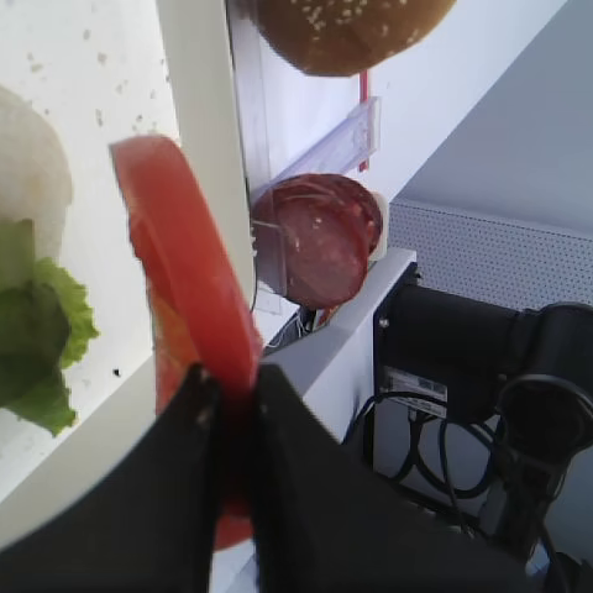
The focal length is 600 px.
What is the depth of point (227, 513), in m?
0.11
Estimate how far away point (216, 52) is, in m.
0.22
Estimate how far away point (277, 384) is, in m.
0.10
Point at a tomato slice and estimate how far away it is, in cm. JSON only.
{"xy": [203, 324], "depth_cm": 10.4}
